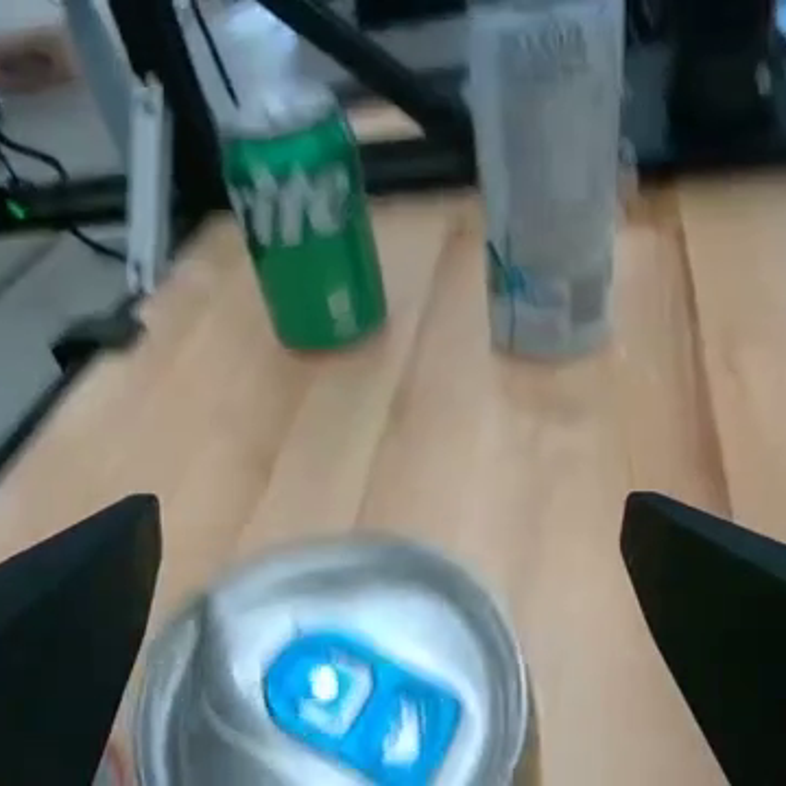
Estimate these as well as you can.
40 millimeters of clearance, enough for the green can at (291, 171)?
No
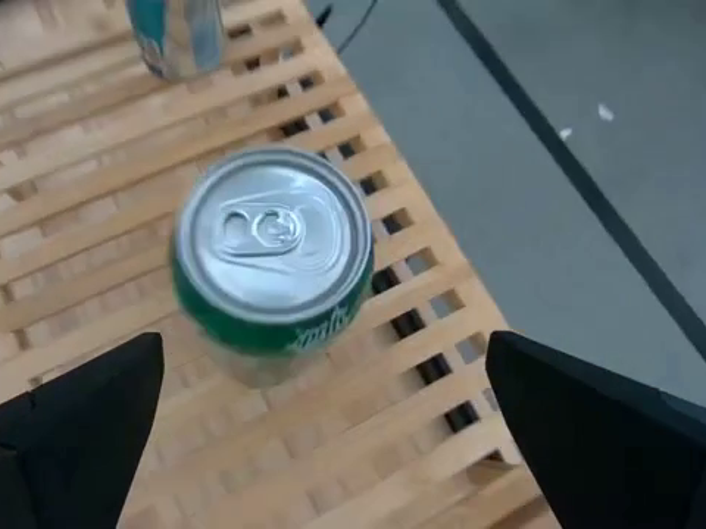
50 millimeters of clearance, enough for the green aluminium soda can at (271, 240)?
No
